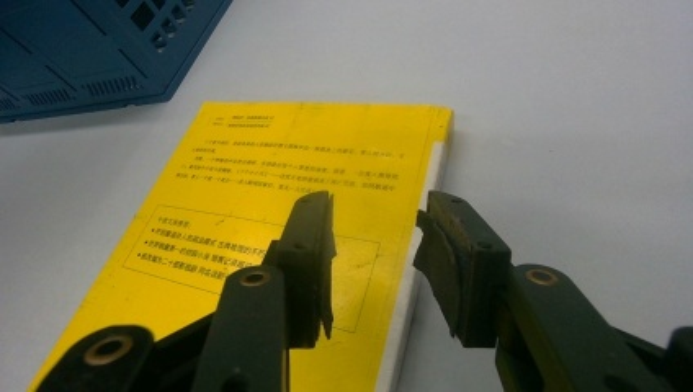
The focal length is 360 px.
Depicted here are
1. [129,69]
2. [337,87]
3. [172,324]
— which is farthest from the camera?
[129,69]

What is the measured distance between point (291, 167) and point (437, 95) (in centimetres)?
8.6

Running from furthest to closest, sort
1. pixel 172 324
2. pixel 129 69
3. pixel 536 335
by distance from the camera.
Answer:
pixel 129 69 > pixel 172 324 > pixel 536 335

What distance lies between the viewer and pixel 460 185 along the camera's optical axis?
0.503 feet

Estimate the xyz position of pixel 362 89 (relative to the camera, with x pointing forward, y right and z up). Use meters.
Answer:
(0.207, 0.009, 0.063)

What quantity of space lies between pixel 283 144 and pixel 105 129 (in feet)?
0.644

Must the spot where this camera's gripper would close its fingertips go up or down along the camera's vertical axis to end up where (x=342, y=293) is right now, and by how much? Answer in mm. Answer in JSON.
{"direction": "down", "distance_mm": 28}

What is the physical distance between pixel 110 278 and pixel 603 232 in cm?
20.6

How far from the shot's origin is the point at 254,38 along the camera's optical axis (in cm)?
28.3

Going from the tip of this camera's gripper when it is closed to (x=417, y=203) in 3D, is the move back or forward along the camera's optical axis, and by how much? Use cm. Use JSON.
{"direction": "forward", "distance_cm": 2.5}

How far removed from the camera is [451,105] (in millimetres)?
179

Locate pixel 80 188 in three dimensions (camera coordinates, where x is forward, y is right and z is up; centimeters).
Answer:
(24.8, -18.7, 0.5)

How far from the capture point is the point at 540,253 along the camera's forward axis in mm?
128

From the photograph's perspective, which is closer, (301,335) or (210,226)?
(301,335)

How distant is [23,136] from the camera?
0.326 m

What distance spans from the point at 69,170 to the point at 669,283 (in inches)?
13.80

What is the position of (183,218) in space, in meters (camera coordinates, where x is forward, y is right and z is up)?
(0.168, -0.077, -0.010)

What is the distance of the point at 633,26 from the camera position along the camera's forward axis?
6.66 inches

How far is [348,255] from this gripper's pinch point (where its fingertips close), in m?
0.027

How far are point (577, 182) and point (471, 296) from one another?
0.096 meters

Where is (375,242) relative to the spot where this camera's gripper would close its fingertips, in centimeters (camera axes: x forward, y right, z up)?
(2.1, 0.2, -1.1)

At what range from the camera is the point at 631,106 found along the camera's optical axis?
14.7cm

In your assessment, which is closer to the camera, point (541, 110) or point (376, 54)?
point (541, 110)

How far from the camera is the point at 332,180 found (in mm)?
154

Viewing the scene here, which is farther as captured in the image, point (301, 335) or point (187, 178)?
point (187, 178)

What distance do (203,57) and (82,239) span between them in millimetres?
166

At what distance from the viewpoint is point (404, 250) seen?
0.129 metres
